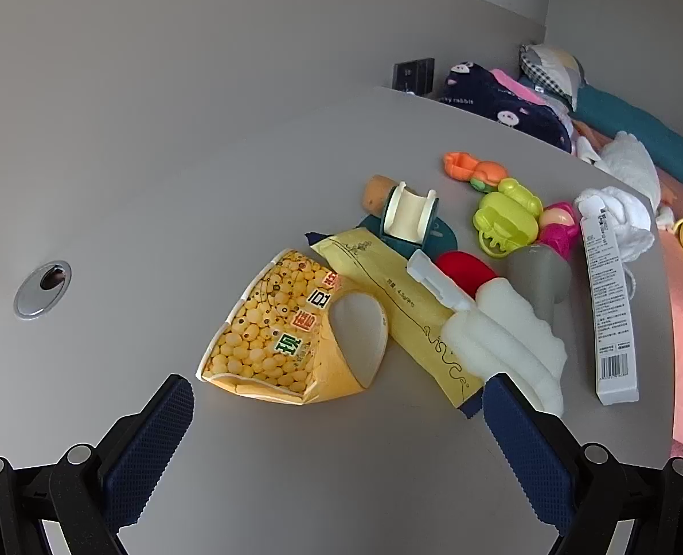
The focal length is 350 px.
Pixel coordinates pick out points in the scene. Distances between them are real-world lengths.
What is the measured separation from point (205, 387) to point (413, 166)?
287mm

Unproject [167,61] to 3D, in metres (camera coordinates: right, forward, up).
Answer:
(-0.161, 0.255, 0.202)

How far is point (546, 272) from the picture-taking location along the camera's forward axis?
190 millimetres

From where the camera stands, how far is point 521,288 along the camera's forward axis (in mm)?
195

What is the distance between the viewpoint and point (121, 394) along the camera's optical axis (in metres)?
0.167

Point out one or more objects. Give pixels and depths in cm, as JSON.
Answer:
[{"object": "grey worktop", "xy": [157, 247], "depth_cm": 25.2}, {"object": "grey-white carton", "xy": [608, 301], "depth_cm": 18.3}, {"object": "yellow wrapper", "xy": [396, 296], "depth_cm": 19.3}, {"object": "crushed yellow paper cup", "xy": [281, 342], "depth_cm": 18.1}]

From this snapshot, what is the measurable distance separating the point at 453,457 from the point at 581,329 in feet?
0.457

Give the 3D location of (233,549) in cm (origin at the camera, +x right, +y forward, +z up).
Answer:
(-4.9, 11.9, -12.2)

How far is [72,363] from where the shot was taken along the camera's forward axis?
17.6 centimetres

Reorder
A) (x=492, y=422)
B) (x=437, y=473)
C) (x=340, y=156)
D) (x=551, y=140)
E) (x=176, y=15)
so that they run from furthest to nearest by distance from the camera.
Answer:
(x=551, y=140) > (x=340, y=156) > (x=176, y=15) > (x=437, y=473) > (x=492, y=422)

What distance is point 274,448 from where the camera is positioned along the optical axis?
156 mm

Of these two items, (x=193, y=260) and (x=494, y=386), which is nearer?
(x=494, y=386)

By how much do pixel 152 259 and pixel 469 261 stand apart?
22.8 centimetres

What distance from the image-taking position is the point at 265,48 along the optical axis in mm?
338

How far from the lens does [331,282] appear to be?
0.665 feet

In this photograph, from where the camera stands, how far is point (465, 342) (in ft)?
0.515

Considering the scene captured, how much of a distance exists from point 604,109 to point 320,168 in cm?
191.3

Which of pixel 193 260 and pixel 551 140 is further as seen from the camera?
pixel 551 140
